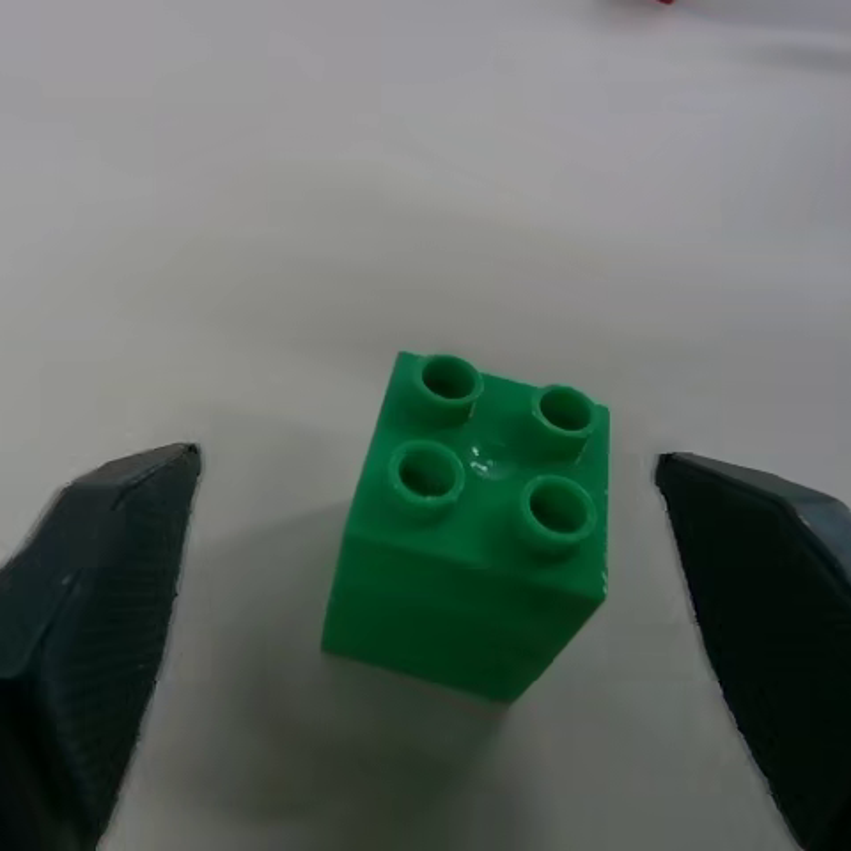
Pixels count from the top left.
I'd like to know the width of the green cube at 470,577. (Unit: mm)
Just about 30 millimetres.
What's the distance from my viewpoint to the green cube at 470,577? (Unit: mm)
Around 82 millimetres.
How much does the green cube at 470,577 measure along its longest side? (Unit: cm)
Maybe 4 centimetres.
